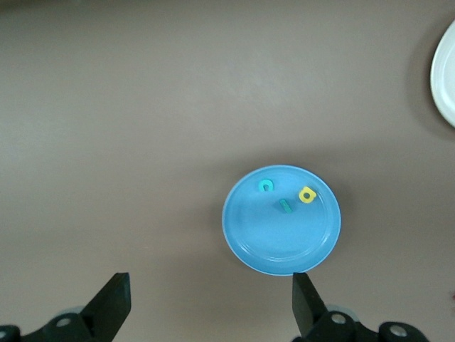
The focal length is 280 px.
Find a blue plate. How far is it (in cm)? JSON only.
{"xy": [281, 216], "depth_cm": 47.8}
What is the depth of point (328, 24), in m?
0.415
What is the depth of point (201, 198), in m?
0.496
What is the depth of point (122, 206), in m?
0.519
